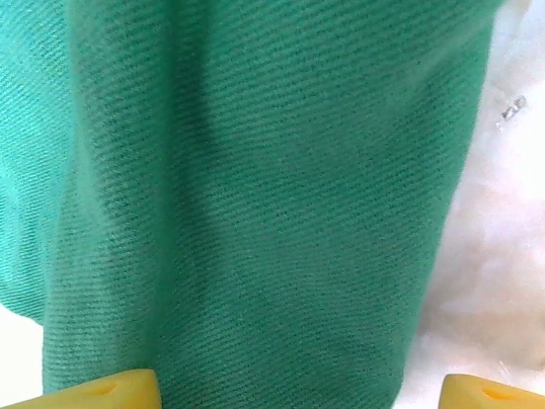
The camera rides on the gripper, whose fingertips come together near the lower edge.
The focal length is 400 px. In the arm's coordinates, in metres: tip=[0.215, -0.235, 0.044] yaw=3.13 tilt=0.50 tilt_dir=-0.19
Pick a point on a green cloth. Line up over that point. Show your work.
Green cloth: pixel (219, 177)
Going straight down, the gripper lands at: (313, 375)
Error right in the picture ≈ -0.022 m
Error up in the picture ≈ 0.048 m
Picture right, in the arm's axes = (cos(yaw), sin(yaw)) = (cos(3.13), sin(3.13)) = (-1.000, 0.012)
Picture up, in the arm's axes = (-sin(yaw), cos(yaw)) = (-0.012, -1.000)
Move = error right × picture right + error up × picture up = -0.022 × (-1.000, 0.012) + 0.048 × (-0.012, -1.000) = (0.021, -0.048) m
Goal = tip + move = (0.215, -0.235) + (0.021, -0.048) = (0.236, -0.283) m
Length of the move = √(0.021² + (-0.048)²) = 0.052 m
Lined up to begin with (within 0.02 m)? 0.052 ≥ 0.02, so no
